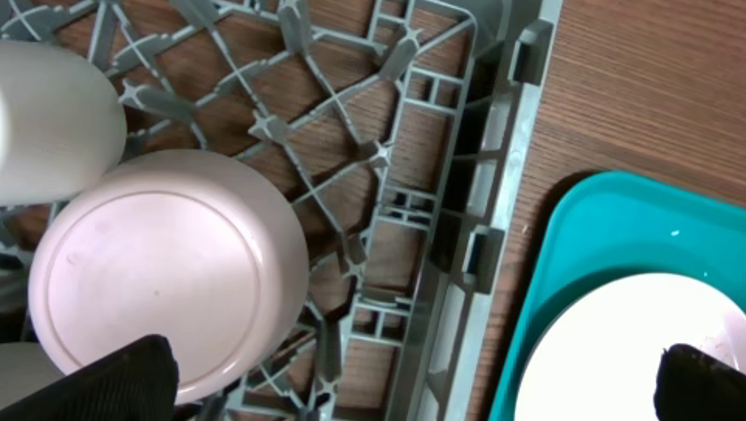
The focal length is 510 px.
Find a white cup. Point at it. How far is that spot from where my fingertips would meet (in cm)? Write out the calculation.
Where the fingertips would meet: pixel (413, 364), depth ~ 9.5 cm
White cup: pixel (22, 123), depth ~ 17.4 cm
Forward = object depth - fingertip depth = 17.4 - 9.5 = 7.9 cm
Right of the fingertips ~ -13.7 cm
Down from the fingertips ~ -5.6 cm
Total distance = sqrt(forward**2 + right**2 + down**2) = sqrt(7.9**2 + (-13.7)**2 + (-5.6)**2) = 16.8 cm
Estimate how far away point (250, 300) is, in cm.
21.0
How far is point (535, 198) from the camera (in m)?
0.334
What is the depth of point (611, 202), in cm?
33.9
